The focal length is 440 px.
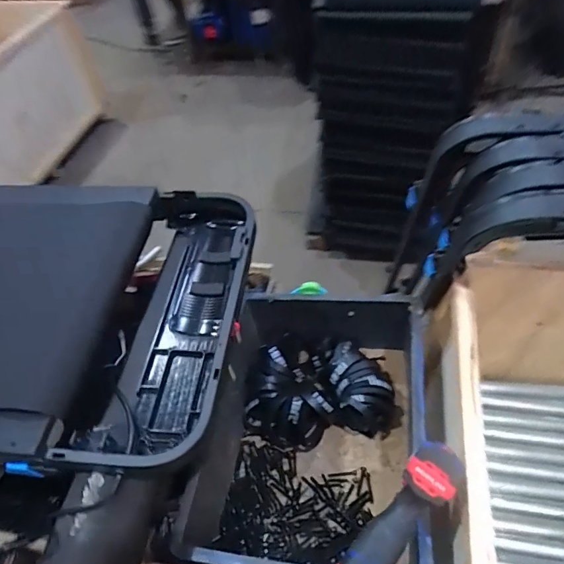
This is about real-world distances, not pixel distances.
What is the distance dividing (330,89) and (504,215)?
0.86 metres

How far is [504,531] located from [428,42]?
1121mm

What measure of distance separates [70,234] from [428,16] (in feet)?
3.16

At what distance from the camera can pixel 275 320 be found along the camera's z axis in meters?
0.90

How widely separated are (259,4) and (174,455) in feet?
8.83

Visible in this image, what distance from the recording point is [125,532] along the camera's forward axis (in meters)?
0.48

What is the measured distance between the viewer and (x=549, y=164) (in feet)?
2.02

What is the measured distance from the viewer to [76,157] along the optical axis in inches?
85.80

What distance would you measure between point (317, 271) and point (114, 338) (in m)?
1.07

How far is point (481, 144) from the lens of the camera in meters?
0.70

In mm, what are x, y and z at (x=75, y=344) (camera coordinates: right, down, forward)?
(-506, 154, 1059)

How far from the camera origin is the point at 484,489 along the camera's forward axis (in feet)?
1.65

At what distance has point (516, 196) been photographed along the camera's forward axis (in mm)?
574

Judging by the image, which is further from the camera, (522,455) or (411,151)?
(411,151)

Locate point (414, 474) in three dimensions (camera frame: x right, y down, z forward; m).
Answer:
(0.152, 0.222, 0.490)

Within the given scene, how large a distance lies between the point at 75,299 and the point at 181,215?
375 millimetres

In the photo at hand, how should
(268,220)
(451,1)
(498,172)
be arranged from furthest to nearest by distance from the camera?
(268,220), (451,1), (498,172)

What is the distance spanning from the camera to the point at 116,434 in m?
0.54

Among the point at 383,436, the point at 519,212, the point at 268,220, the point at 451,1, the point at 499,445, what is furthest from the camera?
the point at 268,220

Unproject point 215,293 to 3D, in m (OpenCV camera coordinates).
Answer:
(-0.107, 0.019, 0.699)

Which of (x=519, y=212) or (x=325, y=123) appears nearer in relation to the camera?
(x=519, y=212)

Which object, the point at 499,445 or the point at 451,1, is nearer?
the point at 499,445

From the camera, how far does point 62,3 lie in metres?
1.94
